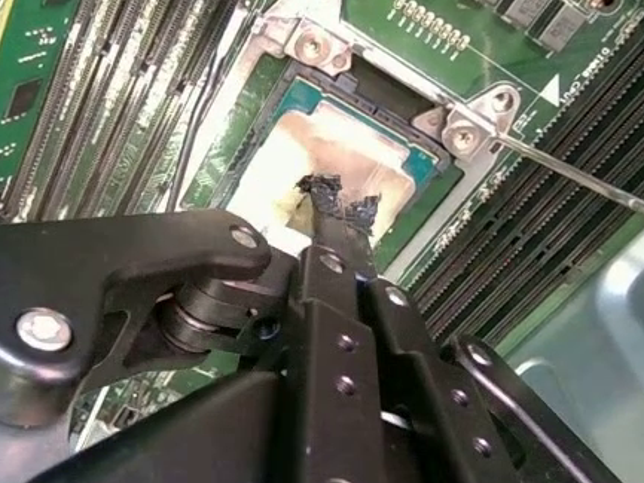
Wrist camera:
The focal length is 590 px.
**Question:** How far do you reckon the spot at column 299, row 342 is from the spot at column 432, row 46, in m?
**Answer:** About 0.095 metres.

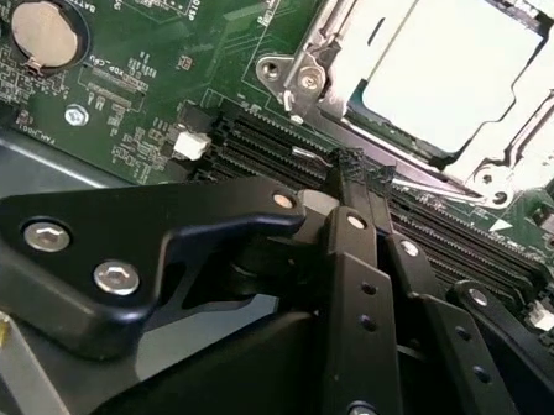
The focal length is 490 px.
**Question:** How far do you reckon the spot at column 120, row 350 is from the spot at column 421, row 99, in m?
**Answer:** About 0.118 metres.

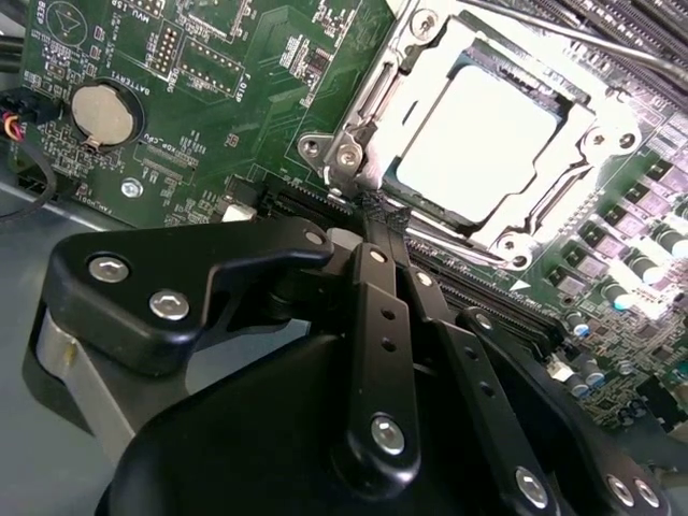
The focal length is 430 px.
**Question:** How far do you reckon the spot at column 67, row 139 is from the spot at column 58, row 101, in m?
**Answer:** About 0.013 metres.

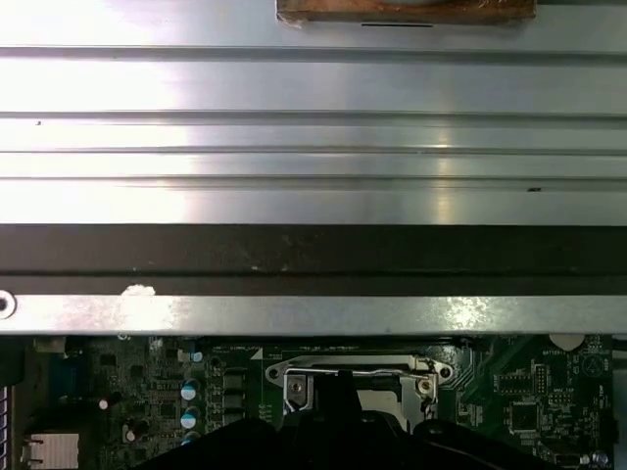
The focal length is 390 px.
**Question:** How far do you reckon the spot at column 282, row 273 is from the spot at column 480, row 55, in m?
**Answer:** About 0.242 metres.

